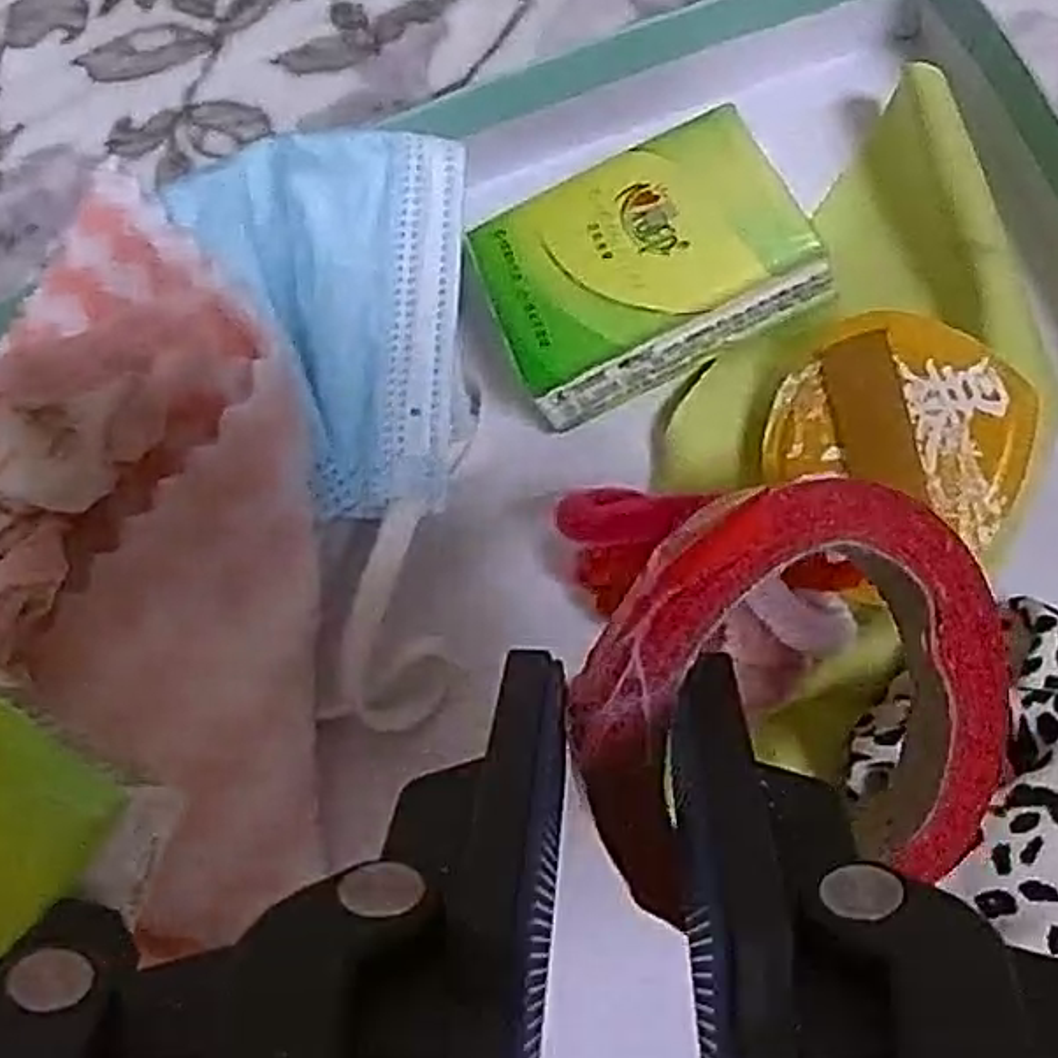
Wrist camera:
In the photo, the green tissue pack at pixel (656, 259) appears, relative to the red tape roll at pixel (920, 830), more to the left.
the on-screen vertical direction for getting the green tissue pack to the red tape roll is down
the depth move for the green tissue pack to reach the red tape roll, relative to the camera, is closer
